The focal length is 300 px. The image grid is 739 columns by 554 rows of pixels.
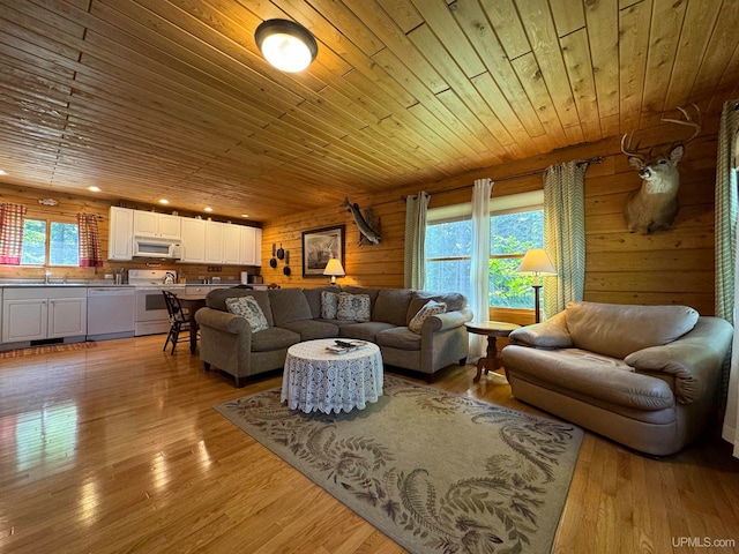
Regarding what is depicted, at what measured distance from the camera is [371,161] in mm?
3656

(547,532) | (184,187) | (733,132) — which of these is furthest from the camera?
(184,187)

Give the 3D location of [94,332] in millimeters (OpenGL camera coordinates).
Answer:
(-4458, -907, -4863)

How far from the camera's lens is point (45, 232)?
4867 millimetres

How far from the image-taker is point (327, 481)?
62.8 inches

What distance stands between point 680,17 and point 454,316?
8.56 feet

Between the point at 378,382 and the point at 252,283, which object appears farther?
the point at 252,283

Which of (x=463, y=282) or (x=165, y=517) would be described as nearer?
(x=165, y=517)

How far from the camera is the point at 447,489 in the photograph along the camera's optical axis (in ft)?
5.02

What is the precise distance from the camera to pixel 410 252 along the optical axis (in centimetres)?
444

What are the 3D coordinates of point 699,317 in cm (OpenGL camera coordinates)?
(257, -32, -234)

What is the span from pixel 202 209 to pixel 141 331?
2598 millimetres

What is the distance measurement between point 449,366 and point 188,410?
2.76m

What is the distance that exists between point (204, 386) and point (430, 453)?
229 centimetres

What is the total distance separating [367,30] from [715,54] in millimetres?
2209

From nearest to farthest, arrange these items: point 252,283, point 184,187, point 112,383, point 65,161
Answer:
point 112,383, point 65,161, point 184,187, point 252,283

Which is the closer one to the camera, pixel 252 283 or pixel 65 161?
pixel 65 161

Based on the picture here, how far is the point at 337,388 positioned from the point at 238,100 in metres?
2.38

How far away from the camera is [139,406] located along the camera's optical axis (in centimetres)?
247

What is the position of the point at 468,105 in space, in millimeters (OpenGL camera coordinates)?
(802, 1393, -2441)

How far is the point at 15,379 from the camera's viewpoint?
3057 mm

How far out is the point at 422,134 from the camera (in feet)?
9.70

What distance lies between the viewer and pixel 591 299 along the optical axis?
121 inches
